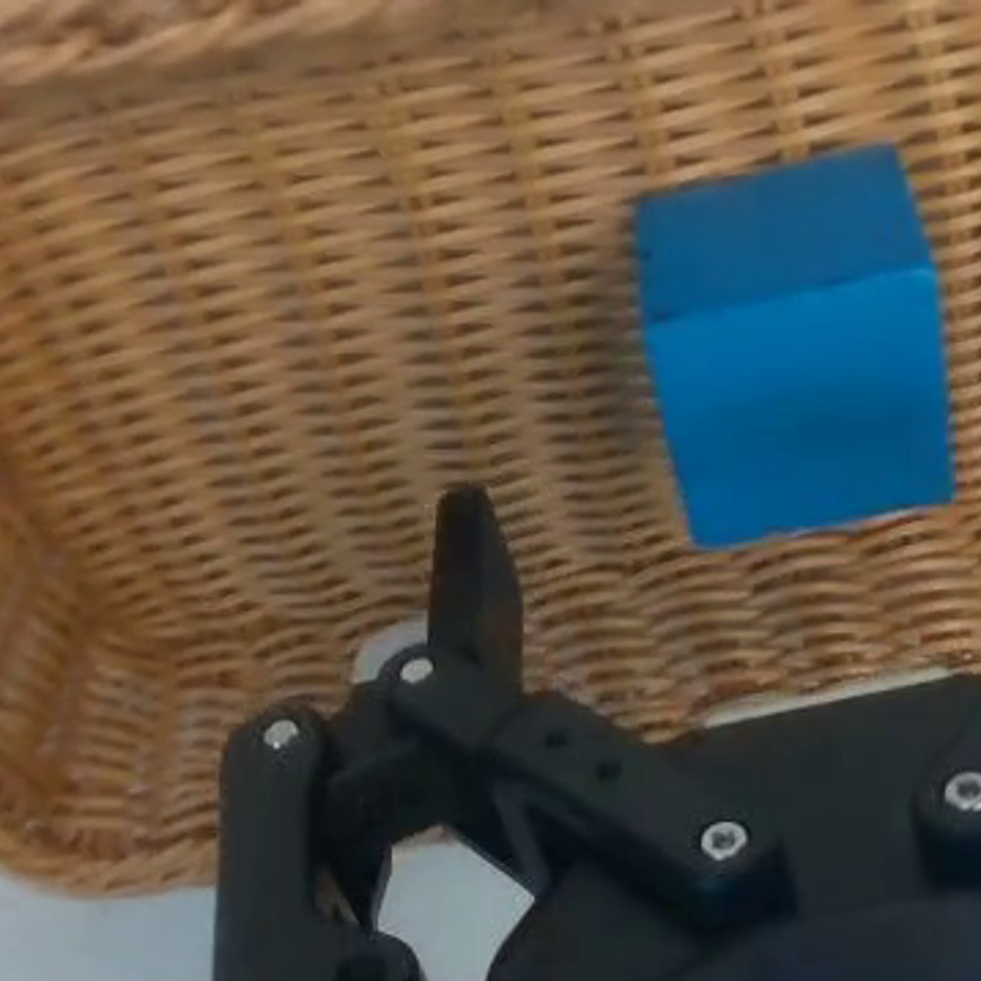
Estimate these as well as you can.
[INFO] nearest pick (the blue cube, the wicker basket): the blue cube
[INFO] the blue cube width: 5.1 cm
